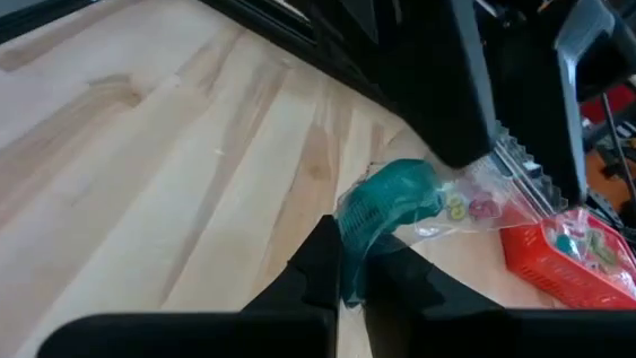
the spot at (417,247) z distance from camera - 33.2 cm
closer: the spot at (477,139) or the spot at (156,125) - the spot at (477,139)
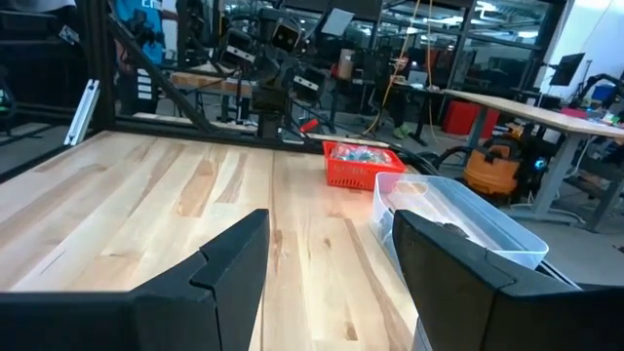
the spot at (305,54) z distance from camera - 58.0 cm
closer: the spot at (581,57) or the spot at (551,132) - the spot at (551,132)
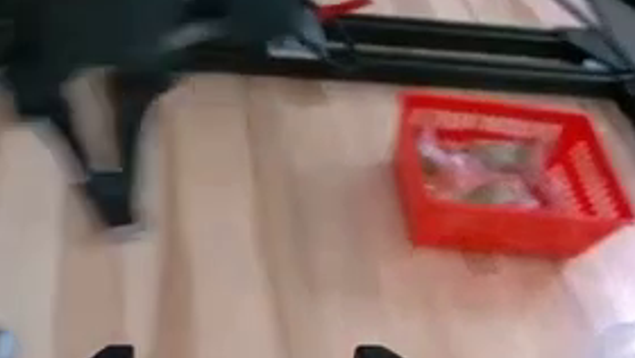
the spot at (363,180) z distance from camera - 57.2 cm
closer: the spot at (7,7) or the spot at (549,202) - the spot at (7,7)
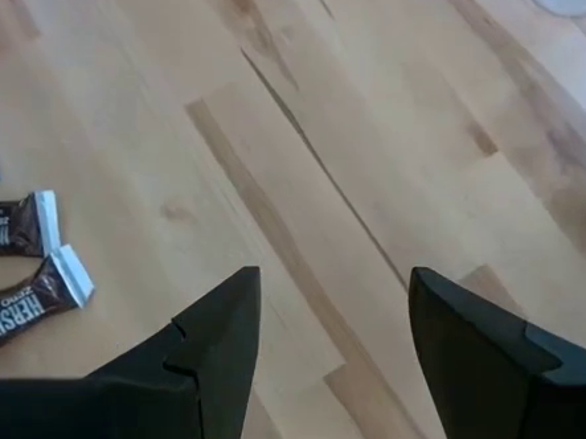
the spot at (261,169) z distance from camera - 22.4 cm
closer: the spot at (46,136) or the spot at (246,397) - the spot at (246,397)
